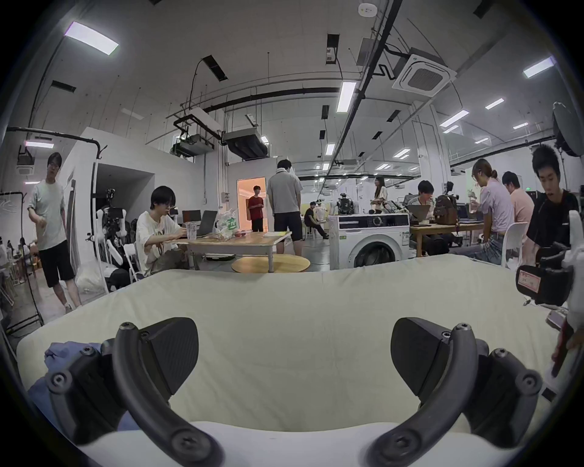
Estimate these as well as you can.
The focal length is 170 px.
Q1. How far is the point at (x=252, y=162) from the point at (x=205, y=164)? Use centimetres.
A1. 175.2 centimetres

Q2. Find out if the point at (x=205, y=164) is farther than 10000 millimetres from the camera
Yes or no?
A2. no

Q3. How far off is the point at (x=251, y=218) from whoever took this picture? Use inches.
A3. 188.5 inches

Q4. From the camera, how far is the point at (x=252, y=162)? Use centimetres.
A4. 599.2 centimetres

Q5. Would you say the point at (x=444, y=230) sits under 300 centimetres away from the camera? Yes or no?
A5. yes

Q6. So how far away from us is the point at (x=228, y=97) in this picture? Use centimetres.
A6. 427.1 centimetres

